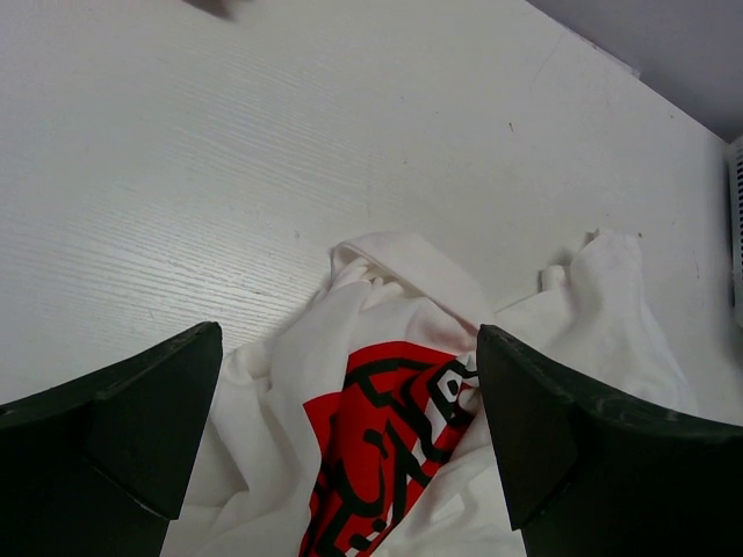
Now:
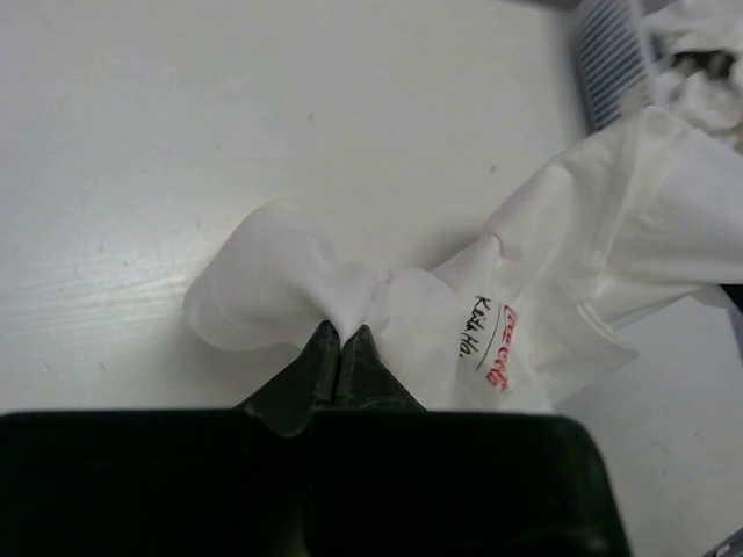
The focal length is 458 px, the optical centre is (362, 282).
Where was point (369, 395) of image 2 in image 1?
on the gripper
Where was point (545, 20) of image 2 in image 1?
[709, 140]
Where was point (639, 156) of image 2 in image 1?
out of view
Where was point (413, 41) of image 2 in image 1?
[601, 105]
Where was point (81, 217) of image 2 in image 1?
[325, 114]
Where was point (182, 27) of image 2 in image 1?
[439, 19]
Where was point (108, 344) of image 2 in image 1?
[309, 218]
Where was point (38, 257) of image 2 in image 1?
[285, 127]
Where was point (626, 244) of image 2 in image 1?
out of view
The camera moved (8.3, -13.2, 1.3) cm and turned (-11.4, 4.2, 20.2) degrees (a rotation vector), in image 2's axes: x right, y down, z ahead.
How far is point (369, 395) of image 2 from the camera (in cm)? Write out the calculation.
Same point in image 1: it moves with the camera, so can't triangulate
Depth by eye ~ 8.7 cm
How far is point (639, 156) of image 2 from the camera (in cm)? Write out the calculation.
Same point in image 1: out of view, so can't triangulate
Depth by eye ~ 29.4 cm
